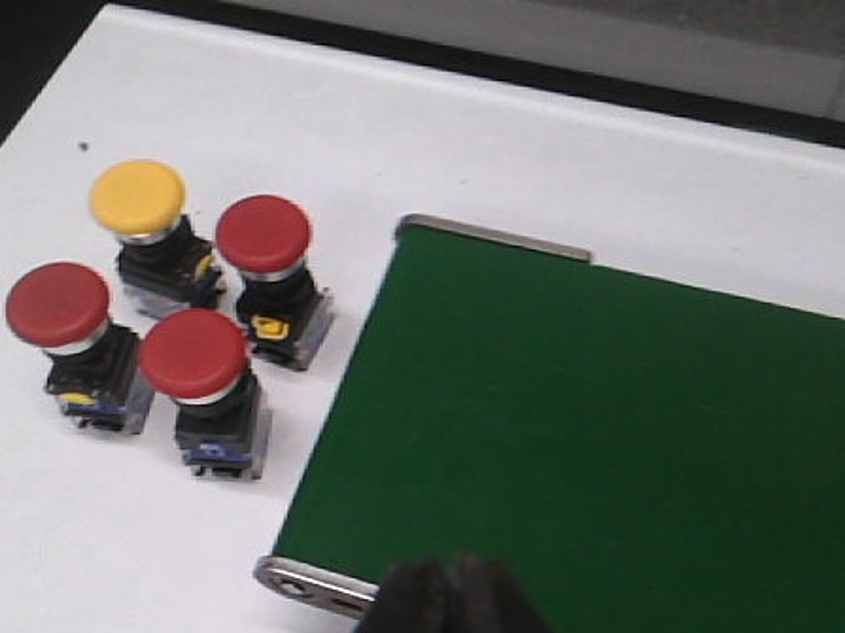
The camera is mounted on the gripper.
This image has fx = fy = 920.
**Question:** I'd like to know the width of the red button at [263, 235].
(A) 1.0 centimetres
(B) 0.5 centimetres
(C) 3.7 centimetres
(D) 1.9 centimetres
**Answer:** C

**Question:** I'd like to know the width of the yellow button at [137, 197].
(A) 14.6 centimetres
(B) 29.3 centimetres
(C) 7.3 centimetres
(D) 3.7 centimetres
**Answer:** D

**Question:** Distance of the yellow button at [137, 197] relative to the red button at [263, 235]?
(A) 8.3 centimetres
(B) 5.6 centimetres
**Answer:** B

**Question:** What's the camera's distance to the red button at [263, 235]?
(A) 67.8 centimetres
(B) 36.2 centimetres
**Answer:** B

